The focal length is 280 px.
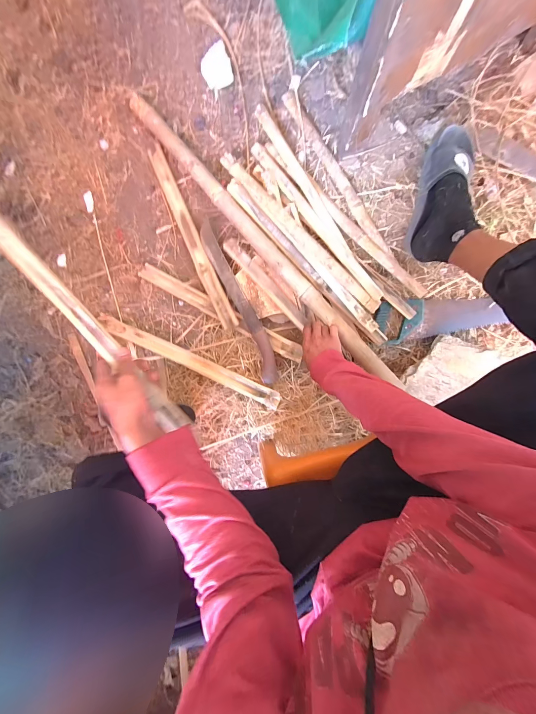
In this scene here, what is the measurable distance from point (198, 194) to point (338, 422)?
0.661m

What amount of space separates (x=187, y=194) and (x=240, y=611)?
0.795 meters

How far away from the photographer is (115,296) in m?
0.745

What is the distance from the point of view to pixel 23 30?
723 mm

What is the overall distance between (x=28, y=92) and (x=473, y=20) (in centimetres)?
98.1

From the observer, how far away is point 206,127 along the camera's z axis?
69.3 centimetres

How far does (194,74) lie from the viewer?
2.261 feet

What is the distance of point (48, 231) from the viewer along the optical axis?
0.755 m

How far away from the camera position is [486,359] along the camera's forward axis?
1.909 ft

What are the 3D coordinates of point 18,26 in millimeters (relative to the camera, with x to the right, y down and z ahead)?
(-633, -839, 721)

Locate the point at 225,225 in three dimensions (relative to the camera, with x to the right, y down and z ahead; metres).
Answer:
(-0.105, -0.326, 0.705)

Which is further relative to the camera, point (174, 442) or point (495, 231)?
point (495, 231)

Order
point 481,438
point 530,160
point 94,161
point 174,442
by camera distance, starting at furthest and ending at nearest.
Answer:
point 94,161, point 530,160, point 174,442, point 481,438

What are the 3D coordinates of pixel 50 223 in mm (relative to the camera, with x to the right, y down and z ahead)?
(-578, -356, 755)

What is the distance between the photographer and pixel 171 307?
734 mm

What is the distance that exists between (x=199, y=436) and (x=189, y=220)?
1.773 ft

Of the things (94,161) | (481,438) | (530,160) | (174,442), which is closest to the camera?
(481,438)

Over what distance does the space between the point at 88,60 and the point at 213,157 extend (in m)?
0.396

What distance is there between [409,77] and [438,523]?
65.6 cm

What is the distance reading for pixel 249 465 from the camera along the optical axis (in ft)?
2.374

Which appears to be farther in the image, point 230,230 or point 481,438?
point 230,230

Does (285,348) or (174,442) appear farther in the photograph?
(285,348)

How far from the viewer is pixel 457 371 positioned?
1.972 ft
